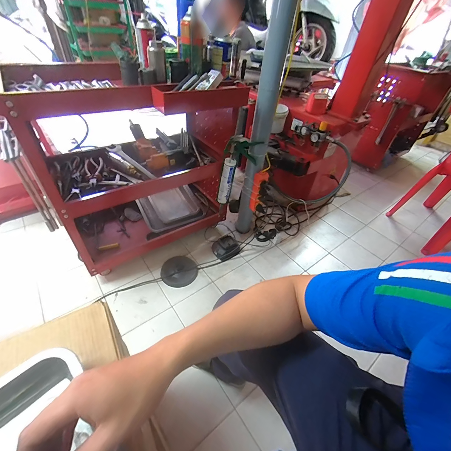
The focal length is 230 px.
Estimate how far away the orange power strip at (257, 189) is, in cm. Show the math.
Endpoints: (266, 170), (251, 210)
Actual size: about 19.4 cm
Size in pixels = sqrt((266 - 251)^2 + (210 - 170)^2) = 43 px
Depth = focal length * actual size / size in pixels = 230 * 19.4 / 43 = 103.8 cm
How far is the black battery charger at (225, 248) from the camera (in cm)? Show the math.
Endpoints: (214, 255), (237, 241)
Actual size: about 13.0 cm
Size in pixels = sqrt((237 - 214)^2 + (255 - 241)^2) = 27 px
Depth = focal length * actual size / size in pixels = 230 * 13.0 / 27 = 110.7 cm
